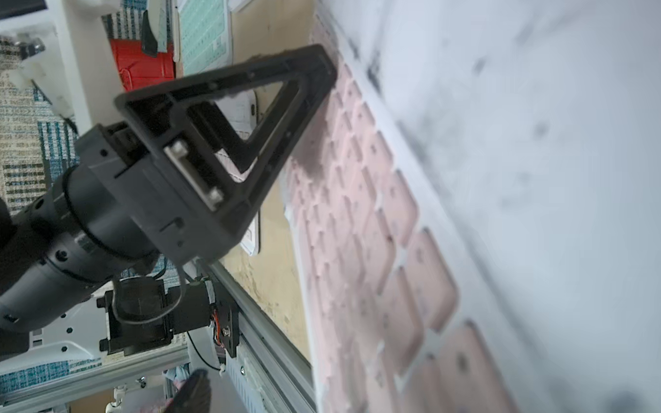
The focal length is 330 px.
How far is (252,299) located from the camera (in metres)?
0.36

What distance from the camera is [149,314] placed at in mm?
417

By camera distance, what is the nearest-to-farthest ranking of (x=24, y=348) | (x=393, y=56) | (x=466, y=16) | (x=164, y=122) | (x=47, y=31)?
(x=466, y=16) → (x=393, y=56) → (x=164, y=122) → (x=47, y=31) → (x=24, y=348)

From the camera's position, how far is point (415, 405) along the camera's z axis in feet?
0.35

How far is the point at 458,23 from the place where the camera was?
7.1 centimetres

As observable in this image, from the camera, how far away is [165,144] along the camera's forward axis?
12.0 centimetres

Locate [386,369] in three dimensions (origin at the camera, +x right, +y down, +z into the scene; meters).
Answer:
(0.019, 0.053, 0.119)

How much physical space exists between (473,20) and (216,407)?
2.060 feet

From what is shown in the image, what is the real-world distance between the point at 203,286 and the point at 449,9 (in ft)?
1.55

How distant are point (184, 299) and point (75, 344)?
0.432 ft

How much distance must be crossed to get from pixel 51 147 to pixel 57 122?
47 millimetres

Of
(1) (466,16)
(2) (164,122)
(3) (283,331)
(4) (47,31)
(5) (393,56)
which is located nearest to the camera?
(1) (466,16)

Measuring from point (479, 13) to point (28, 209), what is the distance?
0.20m

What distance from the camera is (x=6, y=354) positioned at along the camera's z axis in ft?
0.57

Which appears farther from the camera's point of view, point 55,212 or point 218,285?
point 218,285

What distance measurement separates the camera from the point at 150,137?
116 millimetres

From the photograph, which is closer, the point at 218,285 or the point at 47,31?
the point at 47,31

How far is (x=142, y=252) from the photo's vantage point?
0.17 metres

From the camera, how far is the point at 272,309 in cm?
30.4

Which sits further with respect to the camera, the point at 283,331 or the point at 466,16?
the point at 283,331

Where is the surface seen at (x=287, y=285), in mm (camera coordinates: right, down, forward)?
(-37, 61, 271)

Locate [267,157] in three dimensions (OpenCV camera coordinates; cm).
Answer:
(-2.9, -2.0, 14.3)

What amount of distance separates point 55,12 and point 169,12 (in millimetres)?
491
